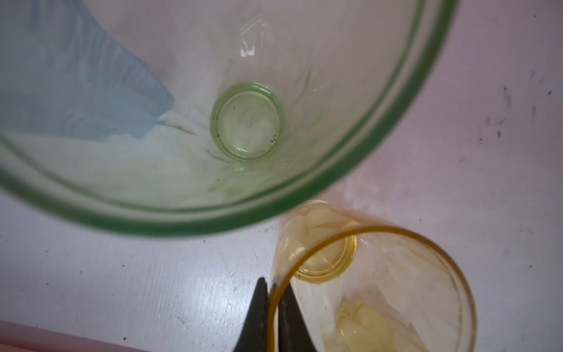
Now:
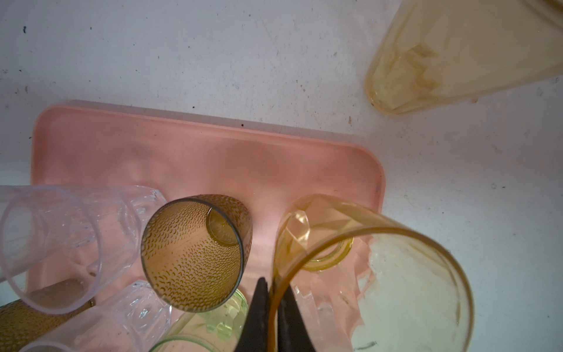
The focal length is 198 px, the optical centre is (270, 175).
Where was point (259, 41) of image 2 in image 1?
[213, 271]
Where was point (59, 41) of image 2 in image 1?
out of view
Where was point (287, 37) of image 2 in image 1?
[247, 272]
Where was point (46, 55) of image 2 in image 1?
out of view
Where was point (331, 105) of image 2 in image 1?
out of view
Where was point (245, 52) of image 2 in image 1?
[195, 282]
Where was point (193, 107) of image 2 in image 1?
[125, 339]
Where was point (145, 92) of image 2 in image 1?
[59, 313]
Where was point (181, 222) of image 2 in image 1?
out of view
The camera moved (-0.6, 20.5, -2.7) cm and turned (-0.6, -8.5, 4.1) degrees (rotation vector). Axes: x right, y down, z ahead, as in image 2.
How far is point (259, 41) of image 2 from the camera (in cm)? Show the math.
Match in image 1: (213, 271)
Lens distortion: small, but non-square pixels can throw off triangulation
Estimated depth ≈ 20.1 cm
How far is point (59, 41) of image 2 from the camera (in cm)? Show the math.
Match in image 1: out of view, so can't triangulate
Estimated depth ≈ 22.9 cm
